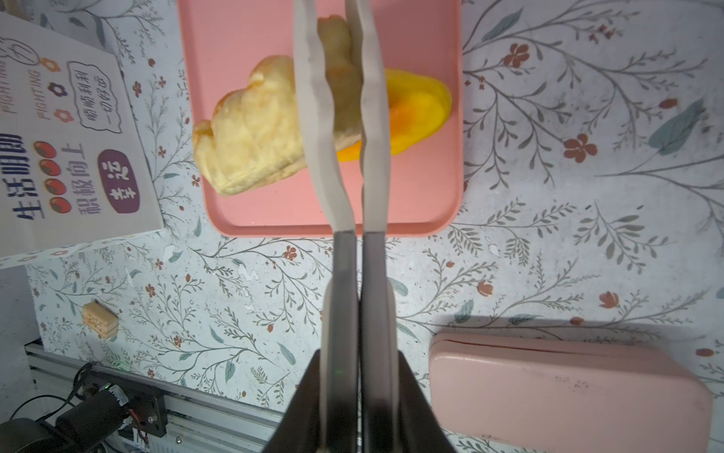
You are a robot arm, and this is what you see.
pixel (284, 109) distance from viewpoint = 11.3cm
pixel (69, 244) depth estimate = 25.0cm
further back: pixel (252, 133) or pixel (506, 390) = pixel (506, 390)
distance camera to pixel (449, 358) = 19.7cm
